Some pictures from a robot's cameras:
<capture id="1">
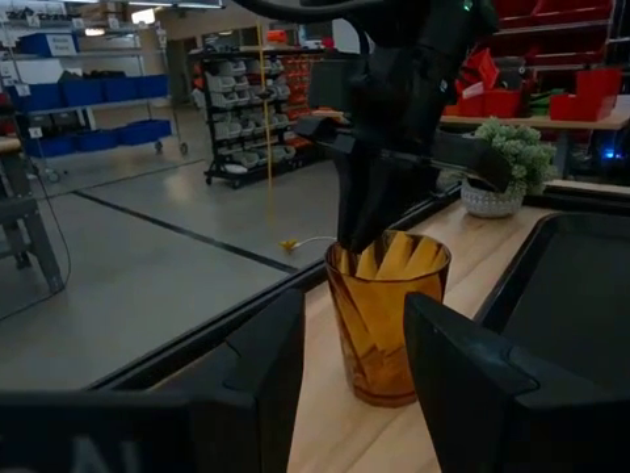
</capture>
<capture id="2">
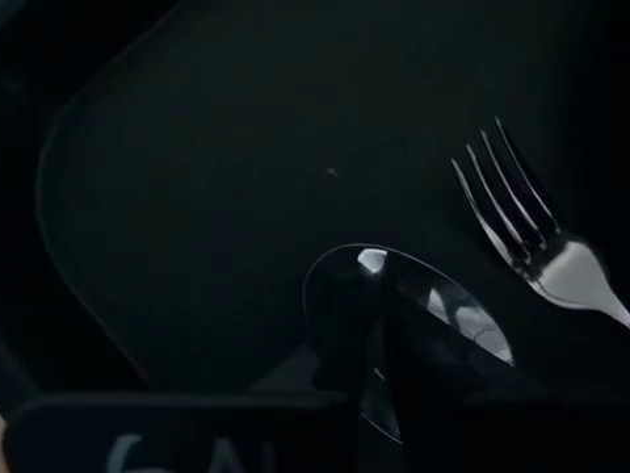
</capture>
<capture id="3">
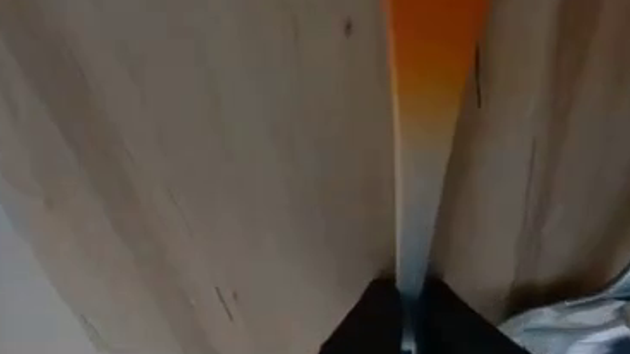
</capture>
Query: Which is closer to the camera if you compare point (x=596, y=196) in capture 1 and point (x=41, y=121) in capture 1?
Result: Point (x=596, y=196) in capture 1, I think.
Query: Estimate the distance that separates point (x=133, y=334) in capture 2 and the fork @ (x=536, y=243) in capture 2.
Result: I'd say 0.11 metres.
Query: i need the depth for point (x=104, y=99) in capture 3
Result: Roughly 0.08 metres from the viewpoint.
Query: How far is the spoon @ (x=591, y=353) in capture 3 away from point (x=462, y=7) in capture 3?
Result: Around 0.08 metres.
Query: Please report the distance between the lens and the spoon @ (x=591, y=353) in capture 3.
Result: It's roughly 0.10 metres from the lens.
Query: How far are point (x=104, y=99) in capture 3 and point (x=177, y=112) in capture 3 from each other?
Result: The distance is about 0.01 metres.
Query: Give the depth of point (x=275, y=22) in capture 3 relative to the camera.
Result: Depth: 0.07 metres.
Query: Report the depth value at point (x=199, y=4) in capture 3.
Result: Roughly 0.07 metres from the viewpoint.
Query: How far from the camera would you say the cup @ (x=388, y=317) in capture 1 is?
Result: Maybe 0.29 metres.
